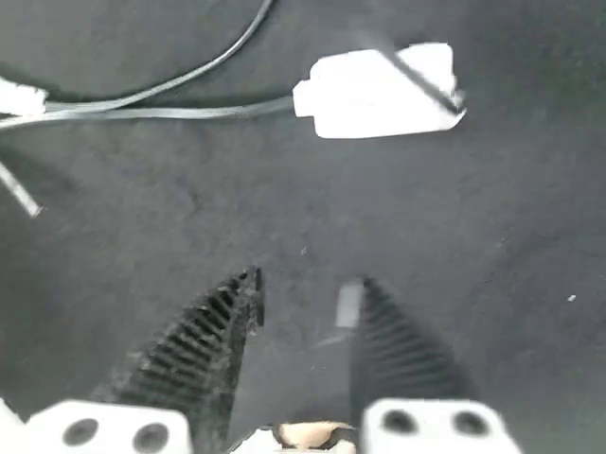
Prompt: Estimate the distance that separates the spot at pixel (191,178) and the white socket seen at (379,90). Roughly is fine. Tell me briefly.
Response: I get 0.09 metres.

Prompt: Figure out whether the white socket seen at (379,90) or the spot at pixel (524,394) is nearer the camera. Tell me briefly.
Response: I'd say the white socket seen at (379,90).

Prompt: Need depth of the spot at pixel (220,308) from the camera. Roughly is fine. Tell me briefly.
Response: 0.11 metres.

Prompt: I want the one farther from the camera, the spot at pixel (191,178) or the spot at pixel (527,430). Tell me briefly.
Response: The spot at pixel (527,430) is more distant.

